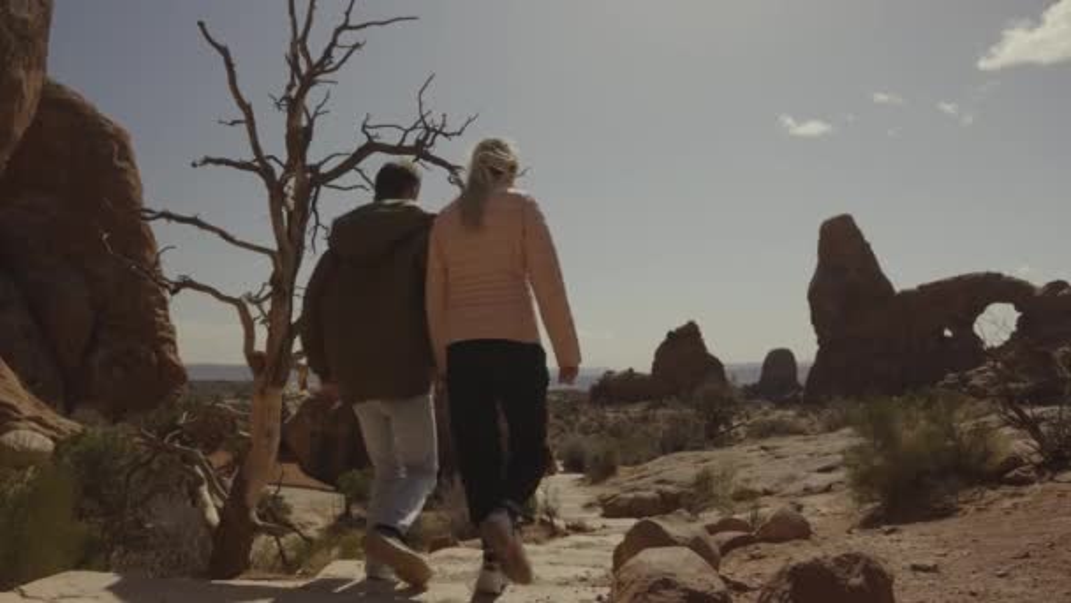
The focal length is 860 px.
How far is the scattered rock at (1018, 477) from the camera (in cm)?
701.2
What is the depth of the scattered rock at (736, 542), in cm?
546.1
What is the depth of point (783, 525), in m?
5.57
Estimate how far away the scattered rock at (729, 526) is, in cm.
606.2
